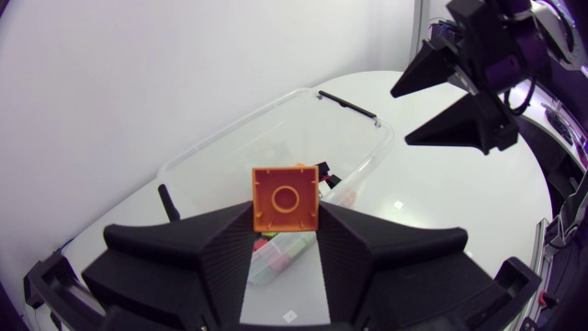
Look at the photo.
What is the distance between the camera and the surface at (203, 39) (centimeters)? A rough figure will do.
About 42 cm

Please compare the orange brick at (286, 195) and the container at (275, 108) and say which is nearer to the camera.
The orange brick

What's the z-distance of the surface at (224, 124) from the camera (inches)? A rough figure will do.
About 23 in

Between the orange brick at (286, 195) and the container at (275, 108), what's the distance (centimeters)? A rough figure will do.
About 25 cm

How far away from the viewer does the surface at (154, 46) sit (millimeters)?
About 348 mm

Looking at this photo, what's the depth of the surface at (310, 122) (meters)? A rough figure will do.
About 0.38 m

